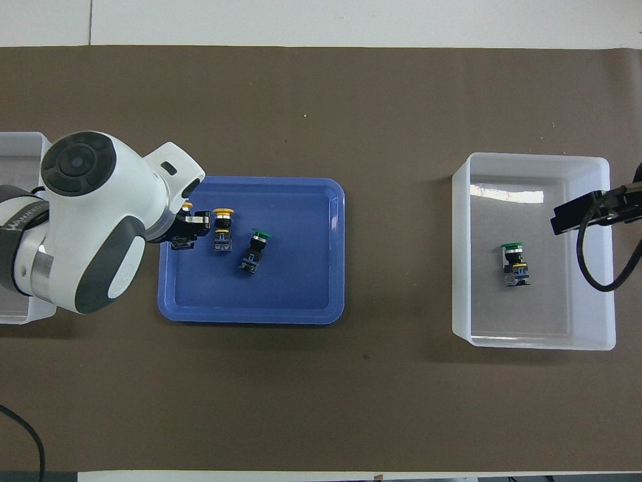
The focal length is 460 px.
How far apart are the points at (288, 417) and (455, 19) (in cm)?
83.2
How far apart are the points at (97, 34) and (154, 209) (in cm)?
57.1
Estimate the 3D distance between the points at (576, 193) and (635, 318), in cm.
25.5
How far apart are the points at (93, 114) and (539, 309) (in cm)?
91.5
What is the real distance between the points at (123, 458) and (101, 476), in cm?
4.9
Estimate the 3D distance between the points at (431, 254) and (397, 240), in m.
0.067
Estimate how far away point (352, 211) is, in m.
0.863
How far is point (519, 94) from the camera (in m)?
0.883
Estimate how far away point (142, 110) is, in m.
0.886
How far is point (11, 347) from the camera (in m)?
0.836
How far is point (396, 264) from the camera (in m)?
0.850
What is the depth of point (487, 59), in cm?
88.9
